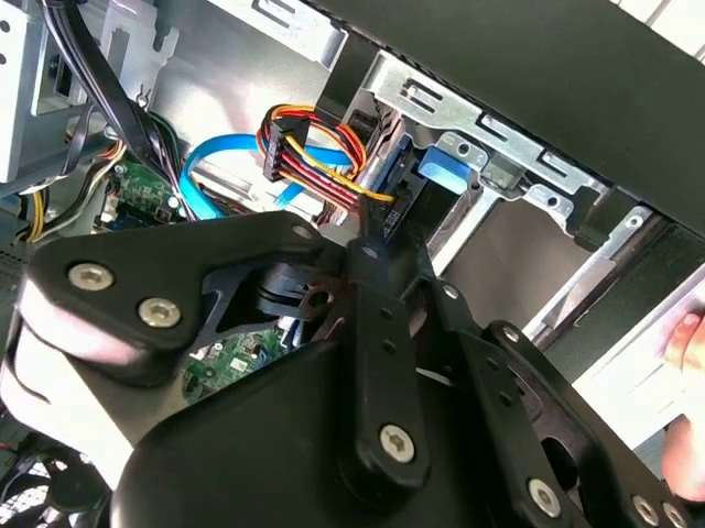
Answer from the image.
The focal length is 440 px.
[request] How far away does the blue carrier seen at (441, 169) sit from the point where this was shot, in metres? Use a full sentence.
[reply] The estimated depth of the blue carrier seen at (441, 169) from the camera is 0.140 metres.
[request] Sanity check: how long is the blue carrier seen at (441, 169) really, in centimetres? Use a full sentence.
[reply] In the real world, the longest dimension of the blue carrier seen at (441, 169) is about 1.6 centimetres.
